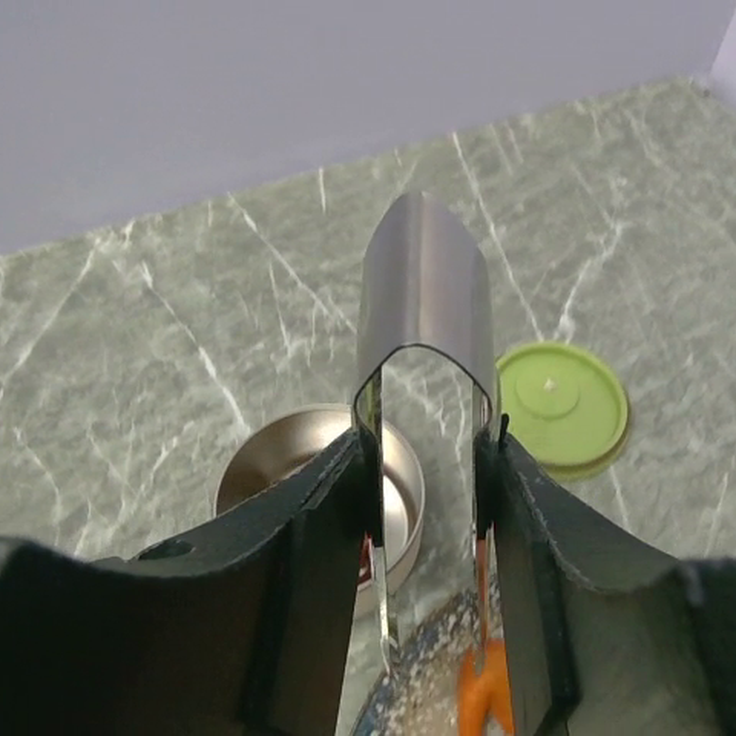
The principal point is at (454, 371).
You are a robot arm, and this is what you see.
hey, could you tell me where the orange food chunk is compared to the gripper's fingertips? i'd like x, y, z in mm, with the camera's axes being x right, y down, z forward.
22, 153, 167
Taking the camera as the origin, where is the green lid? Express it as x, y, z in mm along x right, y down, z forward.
80, 22, 438
